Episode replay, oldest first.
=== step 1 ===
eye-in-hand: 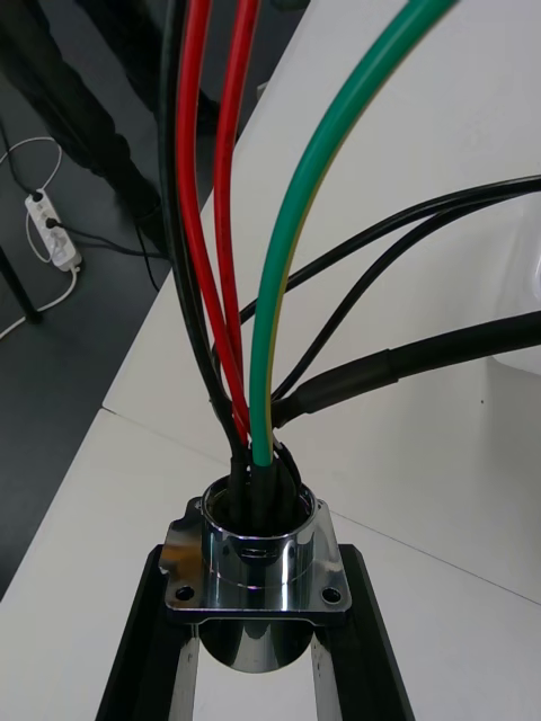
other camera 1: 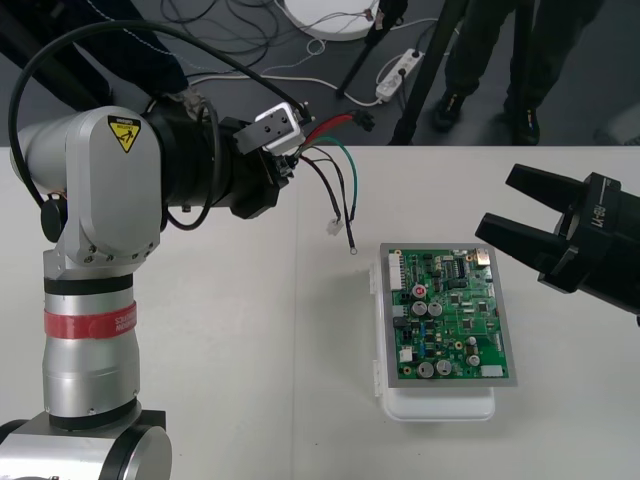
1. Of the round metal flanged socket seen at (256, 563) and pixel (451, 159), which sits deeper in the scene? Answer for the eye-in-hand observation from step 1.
pixel (451, 159)
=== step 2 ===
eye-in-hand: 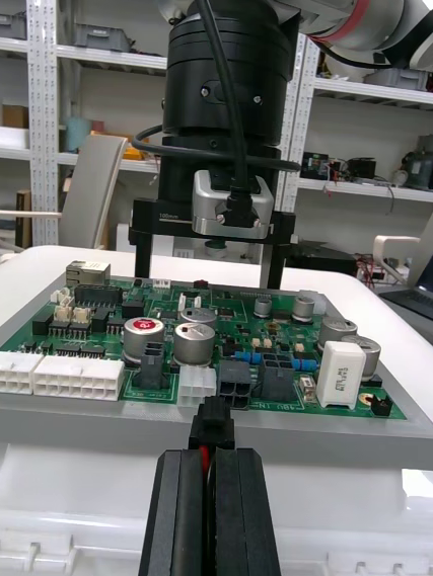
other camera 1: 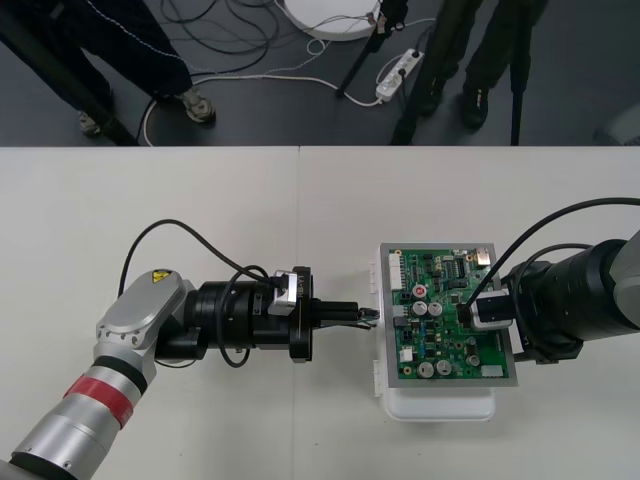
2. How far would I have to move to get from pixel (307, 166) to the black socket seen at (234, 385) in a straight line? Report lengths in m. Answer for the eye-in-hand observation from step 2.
2.429
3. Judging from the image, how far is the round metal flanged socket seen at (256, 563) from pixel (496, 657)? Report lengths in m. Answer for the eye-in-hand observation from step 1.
0.245
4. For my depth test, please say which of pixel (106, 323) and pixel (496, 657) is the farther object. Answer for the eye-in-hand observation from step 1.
pixel (106, 323)
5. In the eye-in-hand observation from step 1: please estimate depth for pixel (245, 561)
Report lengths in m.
0.088
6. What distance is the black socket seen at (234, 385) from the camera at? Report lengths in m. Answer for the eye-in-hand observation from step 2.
0.150
